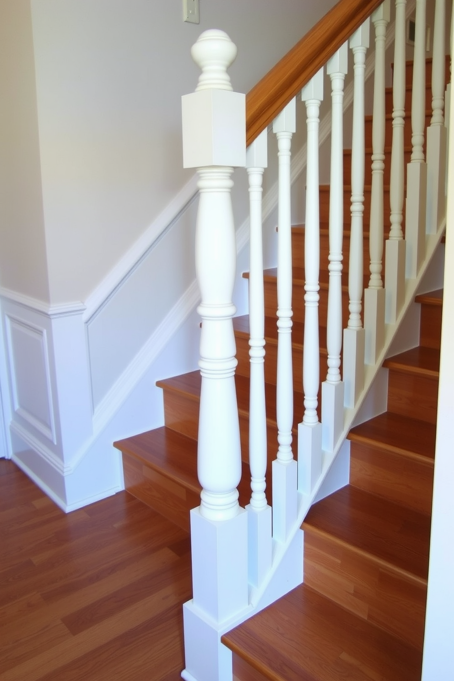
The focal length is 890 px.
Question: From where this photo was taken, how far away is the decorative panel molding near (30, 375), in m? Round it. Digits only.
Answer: 3.16

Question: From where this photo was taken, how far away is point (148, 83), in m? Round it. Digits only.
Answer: 2.97

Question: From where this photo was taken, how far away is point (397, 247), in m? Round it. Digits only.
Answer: 2.50

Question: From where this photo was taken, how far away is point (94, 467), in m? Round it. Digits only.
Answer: 3.04

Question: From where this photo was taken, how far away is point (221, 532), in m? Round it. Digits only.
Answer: 2.10

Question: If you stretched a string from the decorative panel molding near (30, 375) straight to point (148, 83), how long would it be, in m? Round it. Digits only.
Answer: 1.10

